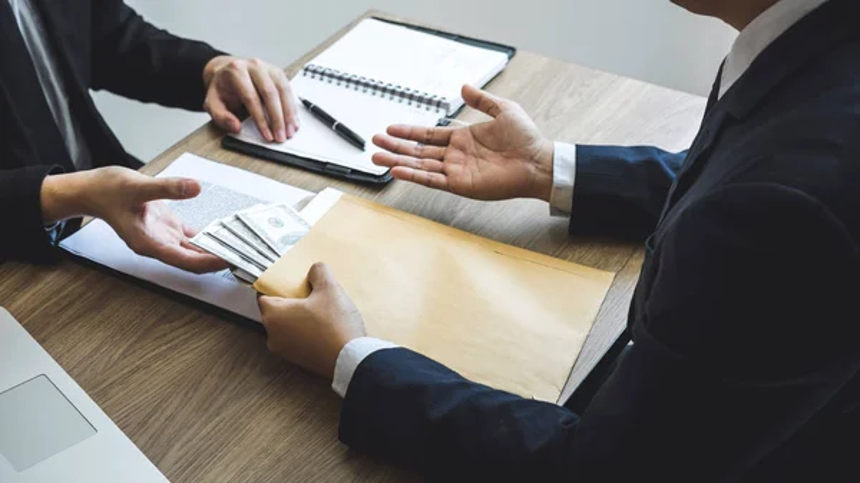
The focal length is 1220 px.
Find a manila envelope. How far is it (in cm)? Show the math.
Position in the image: (452, 295)
Edges: (297, 244), (584, 338)
Apparent size = √((584 − 297)² + (338 − 244)²) = 302 px
Real size ≈ 27.2 cm
Depth = focal length × real size / apparent size = 1220 × 27.2 / 302 = 109.9 cm
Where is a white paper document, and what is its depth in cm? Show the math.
Position in the image: (198, 217)
Edges: (75, 254), (336, 191)
Apparent size = √((336 − 75)² + (254 − 191)²) = 268 px
Real size ≈ 25.8 cm
Depth = focal length × real size / apparent size = 1220 × 25.8 / 268 = 117.4 cm
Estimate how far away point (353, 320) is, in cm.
105.5
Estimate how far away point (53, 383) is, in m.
1.024
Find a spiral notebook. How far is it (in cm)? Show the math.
Position in the image: (376, 93)
Edges: (230, 148), (510, 48)
Apparent size = √((510 − 230)² + (148 − 48)²) = 297 px
Real size ≈ 33.6 cm
Depth = focal length × real size / apparent size = 1220 × 33.6 / 297 = 138.0 cm
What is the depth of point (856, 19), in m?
0.891
